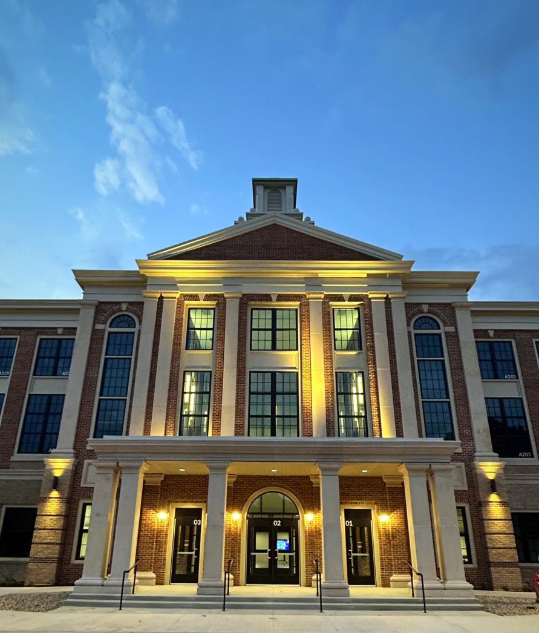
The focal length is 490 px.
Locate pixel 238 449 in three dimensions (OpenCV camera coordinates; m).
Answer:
(-1.10, 4.64, 17.06)

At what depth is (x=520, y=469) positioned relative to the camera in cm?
2226

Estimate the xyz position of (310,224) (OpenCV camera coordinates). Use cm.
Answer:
(196, -440, 2375)

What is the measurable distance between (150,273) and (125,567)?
1239cm

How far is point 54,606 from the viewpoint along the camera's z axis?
14812 millimetres

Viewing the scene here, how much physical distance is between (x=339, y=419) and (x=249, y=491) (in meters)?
4.72

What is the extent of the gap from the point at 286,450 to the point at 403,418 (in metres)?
5.81

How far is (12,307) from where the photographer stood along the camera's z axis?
24.9 m

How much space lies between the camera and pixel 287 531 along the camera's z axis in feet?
63.1

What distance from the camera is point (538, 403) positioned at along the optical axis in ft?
77.1

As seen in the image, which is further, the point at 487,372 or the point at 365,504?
the point at 487,372

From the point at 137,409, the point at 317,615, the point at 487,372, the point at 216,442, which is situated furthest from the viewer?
the point at 487,372

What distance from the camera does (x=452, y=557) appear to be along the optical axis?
16.0 m

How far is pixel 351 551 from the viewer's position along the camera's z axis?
62.9 feet

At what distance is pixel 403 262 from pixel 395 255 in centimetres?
83

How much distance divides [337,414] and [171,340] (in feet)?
25.7

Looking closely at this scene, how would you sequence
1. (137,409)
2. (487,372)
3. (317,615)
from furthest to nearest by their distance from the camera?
(487,372)
(137,409)
(317,615)

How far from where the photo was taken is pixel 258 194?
26428 millimetres

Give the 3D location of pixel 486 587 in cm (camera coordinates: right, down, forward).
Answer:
(828, 1038, 1862)

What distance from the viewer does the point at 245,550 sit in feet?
61.7

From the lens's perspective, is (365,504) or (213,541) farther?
(365,504)

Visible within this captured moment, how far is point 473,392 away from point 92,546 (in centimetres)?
1631
